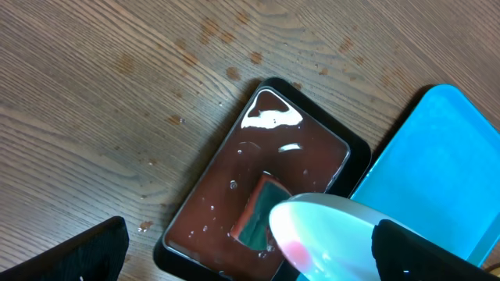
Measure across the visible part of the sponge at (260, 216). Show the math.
Actual size ≈ 9.6 cm
Opposite edges: (245, 244), (280, 183)
Size in the image = √((280 - 245)² + (244 - 183)²) = 70 px
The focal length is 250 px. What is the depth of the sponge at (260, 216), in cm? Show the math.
Depth = focal length × actual size / size in the image = 250 × 9.6 / 70 = 34.3 cm
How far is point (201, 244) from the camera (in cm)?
34.0
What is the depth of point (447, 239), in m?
0.44
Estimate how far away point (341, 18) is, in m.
0.35
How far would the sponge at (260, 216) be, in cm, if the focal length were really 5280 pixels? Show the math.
Depth = focal length × actual size / size in the image = 5280 × 9.6 / 70 = 724.1 cm
